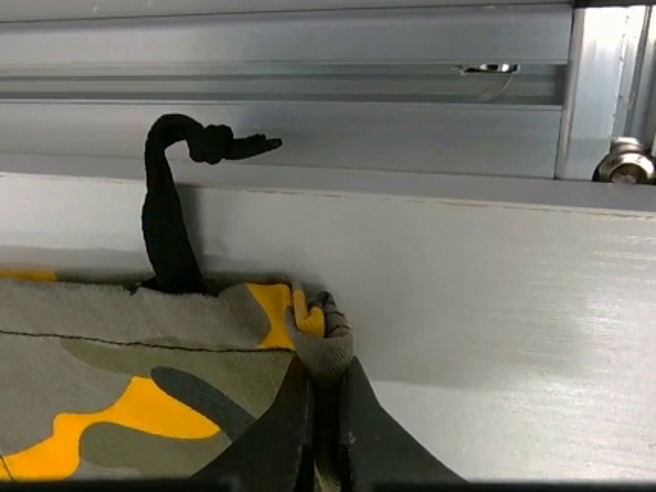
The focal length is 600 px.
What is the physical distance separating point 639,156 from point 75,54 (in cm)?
13.8

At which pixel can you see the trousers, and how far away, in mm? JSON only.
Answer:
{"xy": [81, 361], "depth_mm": 172}

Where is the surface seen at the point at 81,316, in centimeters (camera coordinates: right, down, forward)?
(-6.8, 1.9, 16.4)

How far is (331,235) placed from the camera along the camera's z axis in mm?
136

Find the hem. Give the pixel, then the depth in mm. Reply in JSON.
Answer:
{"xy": [110, 313], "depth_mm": 160}

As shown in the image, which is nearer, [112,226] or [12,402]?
[112,226]

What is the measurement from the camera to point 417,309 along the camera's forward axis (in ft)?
0.448

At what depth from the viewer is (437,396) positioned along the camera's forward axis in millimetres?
144

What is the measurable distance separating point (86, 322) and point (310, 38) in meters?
0.096

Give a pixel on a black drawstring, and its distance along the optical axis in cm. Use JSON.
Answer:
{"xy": [168, 217], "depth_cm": 14.2}

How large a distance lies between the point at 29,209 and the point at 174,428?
7.3 centimetres

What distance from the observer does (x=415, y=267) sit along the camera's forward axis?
0.132 metres

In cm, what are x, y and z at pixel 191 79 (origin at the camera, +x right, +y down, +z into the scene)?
(-3.4, -4.1, 15.1)

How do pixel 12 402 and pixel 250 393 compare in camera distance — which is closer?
pixel 250 393

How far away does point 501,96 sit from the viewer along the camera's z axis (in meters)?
0.130

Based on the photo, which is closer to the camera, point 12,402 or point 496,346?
point 496,346

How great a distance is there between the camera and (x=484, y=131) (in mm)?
134

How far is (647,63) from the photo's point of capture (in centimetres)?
11.8

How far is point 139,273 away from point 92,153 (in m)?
0.038

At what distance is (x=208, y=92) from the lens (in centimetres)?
15.1
